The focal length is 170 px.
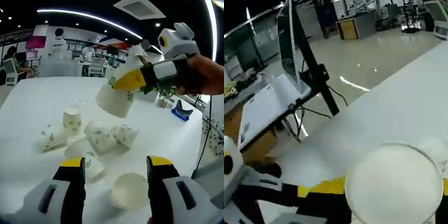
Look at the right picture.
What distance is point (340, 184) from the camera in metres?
0.101

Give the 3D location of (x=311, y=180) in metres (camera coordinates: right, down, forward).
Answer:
(-0.073, 0.174, 0.403)

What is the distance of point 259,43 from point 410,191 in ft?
19.382

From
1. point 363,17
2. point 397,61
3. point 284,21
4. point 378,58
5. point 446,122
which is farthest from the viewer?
point 363,17

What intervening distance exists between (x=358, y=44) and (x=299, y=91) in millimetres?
3903

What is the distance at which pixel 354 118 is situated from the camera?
52.7 cm

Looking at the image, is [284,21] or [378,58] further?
[378,58]

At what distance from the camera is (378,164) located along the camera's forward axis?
0.281ft

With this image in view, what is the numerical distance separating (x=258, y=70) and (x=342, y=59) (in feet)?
10.839

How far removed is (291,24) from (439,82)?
0.509 metres

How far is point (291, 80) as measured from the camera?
1.673ft

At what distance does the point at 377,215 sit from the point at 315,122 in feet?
6.158

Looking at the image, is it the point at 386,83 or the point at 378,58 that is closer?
the point at 386,83

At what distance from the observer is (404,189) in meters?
0.073

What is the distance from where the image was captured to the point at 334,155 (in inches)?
17.35

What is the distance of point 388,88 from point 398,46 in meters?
2.821

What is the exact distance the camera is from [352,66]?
2867 mm

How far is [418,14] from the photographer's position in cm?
353.6

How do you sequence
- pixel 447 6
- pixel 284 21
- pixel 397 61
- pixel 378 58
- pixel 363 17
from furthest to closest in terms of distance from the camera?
pixel 363 17 → pixel 378 58 → pixel 397 61 → pixel 447 6 → pixel 284 21

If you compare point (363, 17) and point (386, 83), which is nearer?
point (386, 83)

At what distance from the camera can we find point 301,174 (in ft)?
1.420

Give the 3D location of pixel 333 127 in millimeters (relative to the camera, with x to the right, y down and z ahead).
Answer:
(-9, 48, 537)

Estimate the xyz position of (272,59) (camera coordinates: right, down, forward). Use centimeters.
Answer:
(-224.3, -165.3, 514.0)
